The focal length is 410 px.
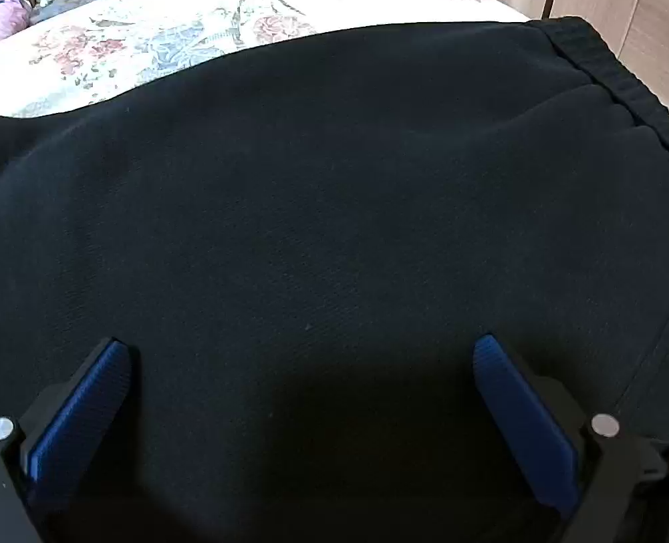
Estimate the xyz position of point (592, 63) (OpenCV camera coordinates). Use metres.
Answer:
(0.156, -0.116, 0.185)

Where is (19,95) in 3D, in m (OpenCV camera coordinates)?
(-0.209, -0.113, 0.197)

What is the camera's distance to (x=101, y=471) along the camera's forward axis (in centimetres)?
8.9

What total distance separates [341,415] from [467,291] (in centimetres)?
5.2

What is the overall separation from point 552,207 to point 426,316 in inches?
2.63

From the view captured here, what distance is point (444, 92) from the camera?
0.165 m

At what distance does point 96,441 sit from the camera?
0.267ft

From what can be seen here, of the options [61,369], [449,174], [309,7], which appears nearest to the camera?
[61,369]

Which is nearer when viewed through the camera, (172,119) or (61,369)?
(61,369)

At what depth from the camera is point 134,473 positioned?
0.091 meters

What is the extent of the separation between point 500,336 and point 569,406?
3.9cm

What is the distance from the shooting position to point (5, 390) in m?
0.097

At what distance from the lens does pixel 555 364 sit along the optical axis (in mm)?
111

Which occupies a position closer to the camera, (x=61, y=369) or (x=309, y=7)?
(x=61, y=369)

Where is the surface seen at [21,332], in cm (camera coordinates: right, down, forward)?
(-10.4, 2.4, 10.9)

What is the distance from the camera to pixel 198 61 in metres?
0.211

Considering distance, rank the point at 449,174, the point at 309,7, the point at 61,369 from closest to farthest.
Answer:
the point at 61,369 → the point at 449,174 → the point at 309,7

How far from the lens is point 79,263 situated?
12.0 cm

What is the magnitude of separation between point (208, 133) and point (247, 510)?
13.1 cm

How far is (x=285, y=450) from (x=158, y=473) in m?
0.034

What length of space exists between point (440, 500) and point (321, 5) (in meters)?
0.315

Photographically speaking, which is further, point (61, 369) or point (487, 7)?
point (487, 7)

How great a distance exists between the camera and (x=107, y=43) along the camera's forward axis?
23.1 cm
